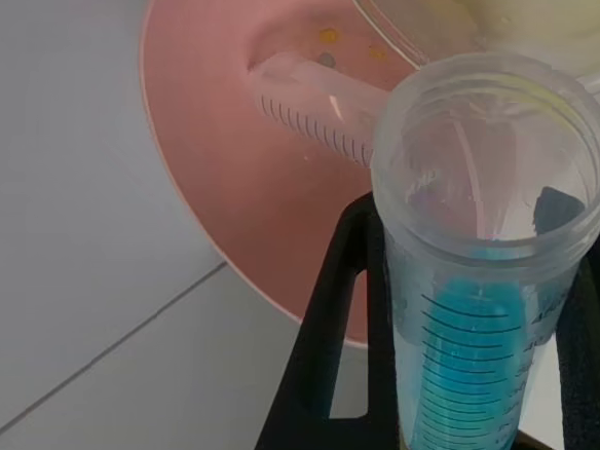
<question>the surface at (493, 362) further from lens than the surface at (170, 385)
A. Yes
B. No</question>
<answer>B</answer>
<question>Identify the one closer to the camera: the surface at (232, 47) or the surface at (135, 165).
A. the surface at (232, 47)
B. the surface at (135, 165)</question>
<answer>A</answer>
<question>depth from camera for the surface at (173, 145)
A. 15.3 cm
B. 50.8 cm
C. 92.4 cm
D. 27.9 cm</question>
<answer>D</answer>
<question>Estimate the distance between the camera and the surface at (76, 174).
A. 9.8 cm
B. 34.0 cm
C. 18.3 cm
D. 5.3 cm</question>
<answer>B</answer>
